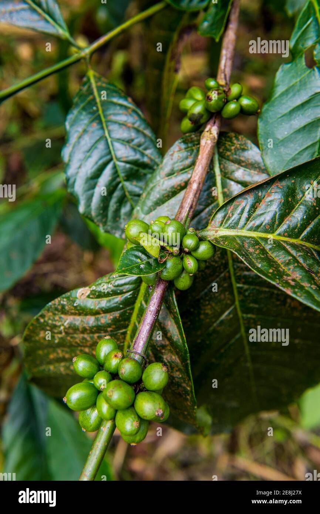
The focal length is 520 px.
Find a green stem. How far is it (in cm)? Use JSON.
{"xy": [97, 450], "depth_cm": 19.9}
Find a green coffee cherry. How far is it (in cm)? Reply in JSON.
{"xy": [81, 396], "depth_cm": 20.6}
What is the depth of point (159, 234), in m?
0.22
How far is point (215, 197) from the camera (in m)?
0.27
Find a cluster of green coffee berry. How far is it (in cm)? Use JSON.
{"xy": [118, 392], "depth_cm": 19.4}
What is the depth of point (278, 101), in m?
0.26
